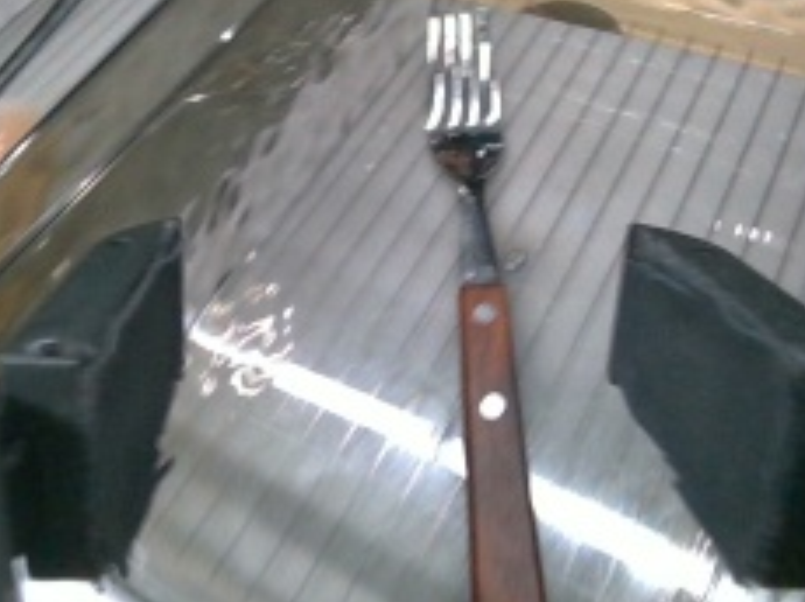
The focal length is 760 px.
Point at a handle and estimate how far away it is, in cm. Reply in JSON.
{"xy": [509, 593], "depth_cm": 16.5}
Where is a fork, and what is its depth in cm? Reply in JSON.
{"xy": [467, 141], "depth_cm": 25.5}
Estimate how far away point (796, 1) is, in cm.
25.2
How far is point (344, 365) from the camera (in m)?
0.215
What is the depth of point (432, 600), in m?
0.177
